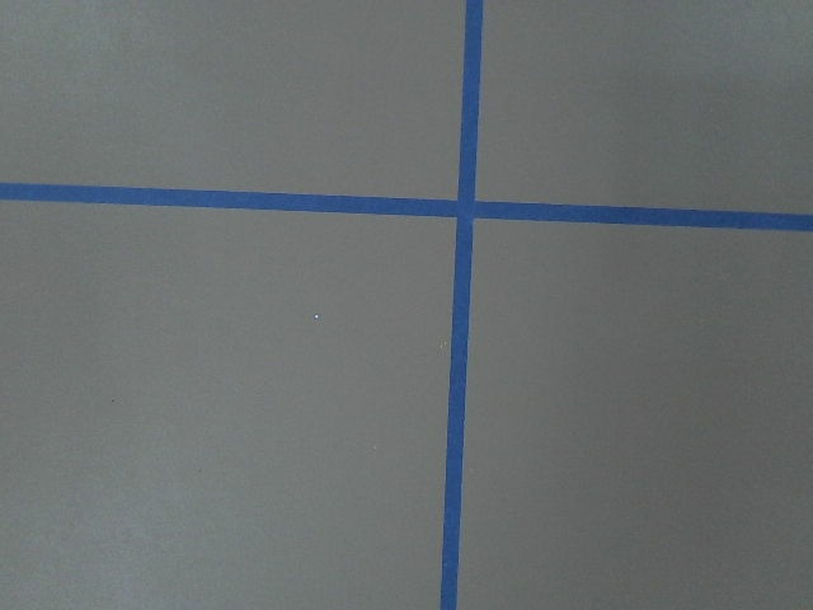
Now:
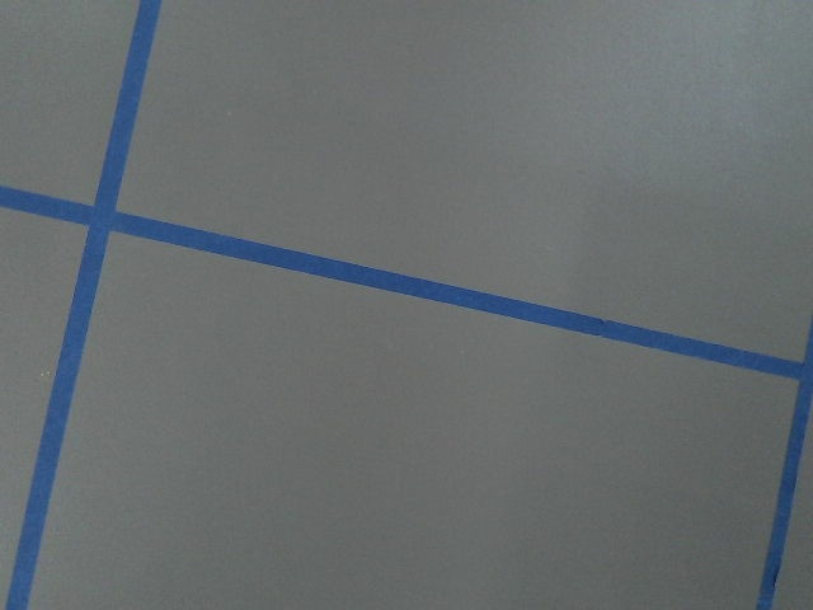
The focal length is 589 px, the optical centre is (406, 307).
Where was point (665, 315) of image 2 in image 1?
out of view
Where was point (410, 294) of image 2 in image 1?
[738, 225]
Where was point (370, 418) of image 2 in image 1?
[719, 342]
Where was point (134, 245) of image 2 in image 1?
[495, 227]
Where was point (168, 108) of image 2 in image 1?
[503, 104]
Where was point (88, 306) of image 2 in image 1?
[467, 284]
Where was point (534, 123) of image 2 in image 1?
out of view
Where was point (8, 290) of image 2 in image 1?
[403, 282]
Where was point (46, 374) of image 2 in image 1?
[443, 345]
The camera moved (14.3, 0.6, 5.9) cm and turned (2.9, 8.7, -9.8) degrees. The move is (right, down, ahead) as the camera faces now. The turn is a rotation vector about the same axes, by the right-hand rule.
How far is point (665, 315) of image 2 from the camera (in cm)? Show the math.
In image 1: out of view, so can't triangulate
Depth by eye ≈ 33.6 cm
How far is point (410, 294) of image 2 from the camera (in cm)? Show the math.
In image 1: (738, 225)
Lens distortion: small
Without the rotation = (738, 225) rotated by (-2.9, -8.7, 9.8) degrees = (634, 306)
Parallax in x = 634 − 410 = 224 px
Pixels from centre = 634 − 406 = 228 px
Depth = (focal length × move right − pixels from centre × move ahead) ÷ parallax = (589 × 14.3 − 228 × 5.9) ÷ 224 = (8422.7 − 1345.2) ÷ 224 = 7077.5 ÷ 224 = 31.6 cm
